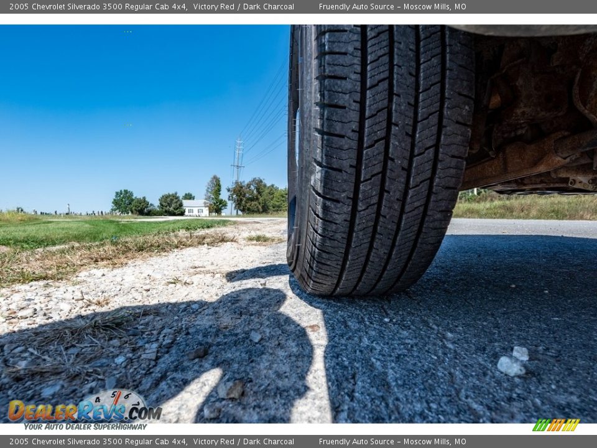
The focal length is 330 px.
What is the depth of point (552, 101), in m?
0.471
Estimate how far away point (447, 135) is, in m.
0.436
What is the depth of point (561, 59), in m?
0.440
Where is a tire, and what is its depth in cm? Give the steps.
Pixel: (374, 152)
Endpoints: (350, 294), (395, 27)
Size in pixels = √((395 − 350)² + (294 − 27)²) = 271 px
Real size ≈ 36.0 cm
Distance = focal length × real size / size in pixels = 330 × 36.0 / 271 = 43.8 cm
